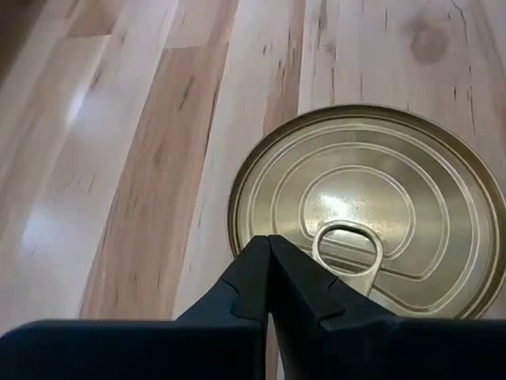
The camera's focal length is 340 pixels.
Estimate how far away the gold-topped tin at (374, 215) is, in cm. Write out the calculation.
Real size ≈ 6.1 cm
Opposite edges: (353, 273), (412, 114)
Size in the image = sqrt((412 - 353)^2 + (273 - 114)^2) = 170 px
Depth = focal length * real size / size in the image = 340 * 6.1 / 170 = 12.2 cm
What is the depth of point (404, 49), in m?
0.179
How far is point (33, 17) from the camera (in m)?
0.265
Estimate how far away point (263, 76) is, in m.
0.189
